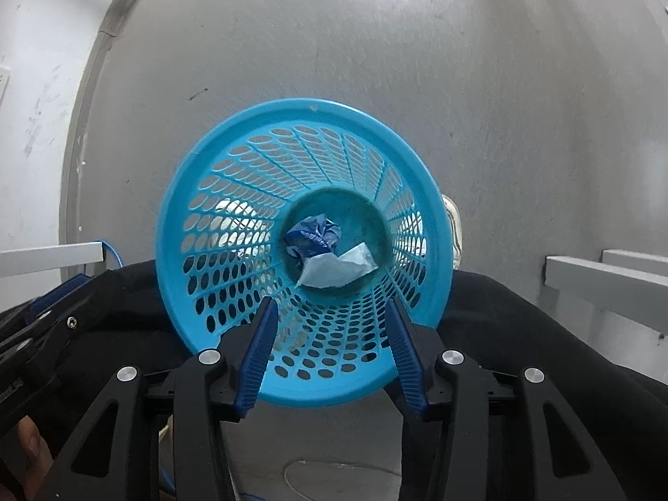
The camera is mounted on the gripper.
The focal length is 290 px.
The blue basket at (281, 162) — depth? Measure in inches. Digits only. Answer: 12.8
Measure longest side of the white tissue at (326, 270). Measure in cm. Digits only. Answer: 11.6
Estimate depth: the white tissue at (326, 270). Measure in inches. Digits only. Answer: 16.0
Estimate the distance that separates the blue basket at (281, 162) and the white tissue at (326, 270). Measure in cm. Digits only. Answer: 16.5
